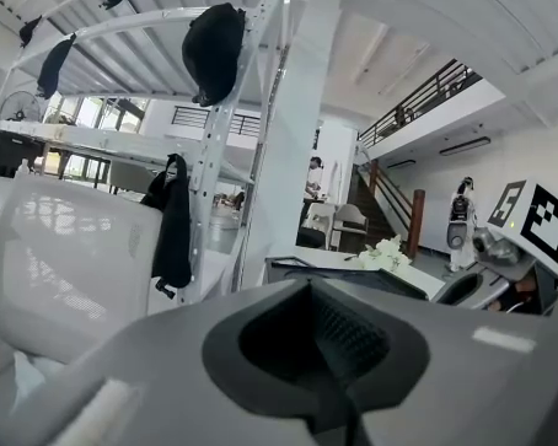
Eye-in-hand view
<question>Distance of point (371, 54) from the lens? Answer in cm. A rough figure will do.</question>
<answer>280 cm</answer>
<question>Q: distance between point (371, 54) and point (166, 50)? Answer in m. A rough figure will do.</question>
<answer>4.65 m</answer>
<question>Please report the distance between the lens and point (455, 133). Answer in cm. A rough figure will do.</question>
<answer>227 cm</answer>
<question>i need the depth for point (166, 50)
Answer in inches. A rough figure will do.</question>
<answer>20 in</answer>
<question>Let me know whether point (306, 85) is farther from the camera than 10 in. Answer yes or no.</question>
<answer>yes</answer>
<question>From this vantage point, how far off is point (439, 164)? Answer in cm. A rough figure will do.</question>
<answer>312 cm</answer>
